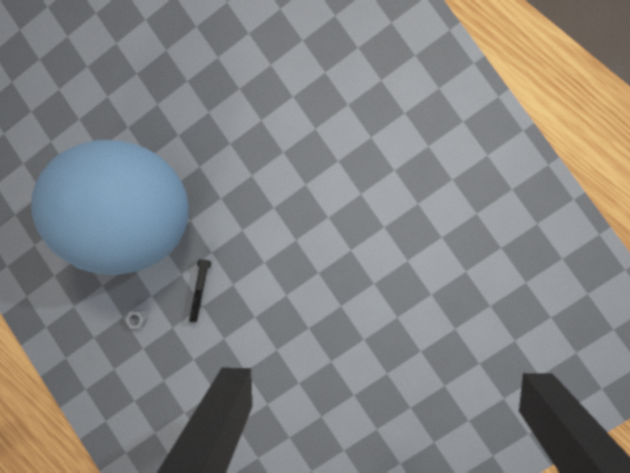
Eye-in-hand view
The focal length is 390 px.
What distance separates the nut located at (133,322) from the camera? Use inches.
9.4 in.

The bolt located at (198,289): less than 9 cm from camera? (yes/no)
No.

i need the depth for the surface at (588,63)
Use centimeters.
19.4 cm.

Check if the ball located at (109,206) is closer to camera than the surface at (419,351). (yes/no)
Yes.

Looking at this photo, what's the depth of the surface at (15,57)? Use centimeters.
25.4 cm.

